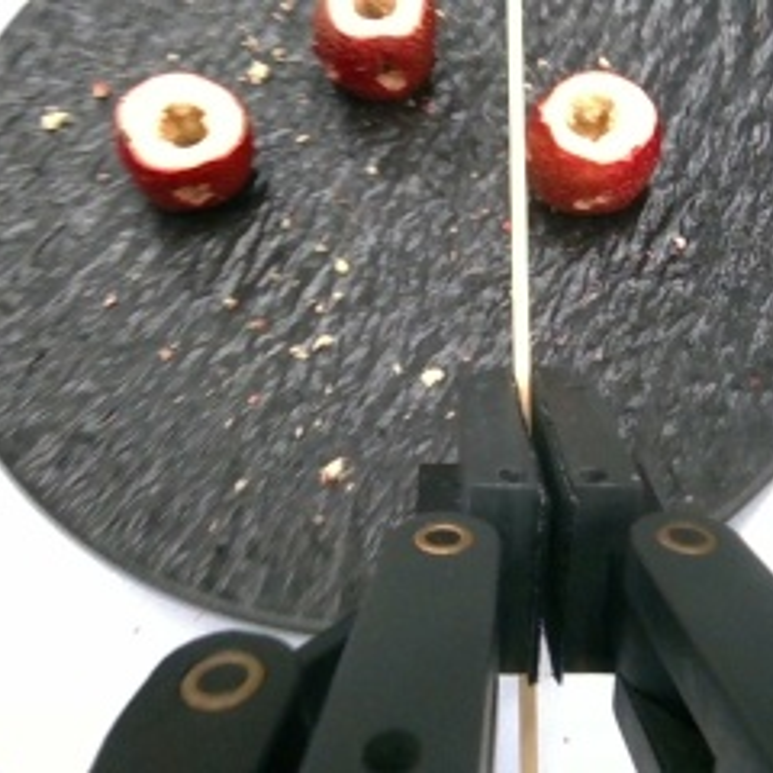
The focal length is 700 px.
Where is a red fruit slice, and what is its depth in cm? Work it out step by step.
Pixel: (185, 130)
Edges: (117, 141), (252, 141)
Size in the image = 252 - 117 = 135 px
True size ≈ 2.8 cm
Distance = focal length · true size / size in the image = 700 · 2.8 / 135 = 14.5 cm
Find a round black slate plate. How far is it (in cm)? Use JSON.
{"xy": [127, 314], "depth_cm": 15.2}
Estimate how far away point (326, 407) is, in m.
0.15
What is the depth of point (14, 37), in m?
0.17
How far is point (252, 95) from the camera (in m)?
0.18
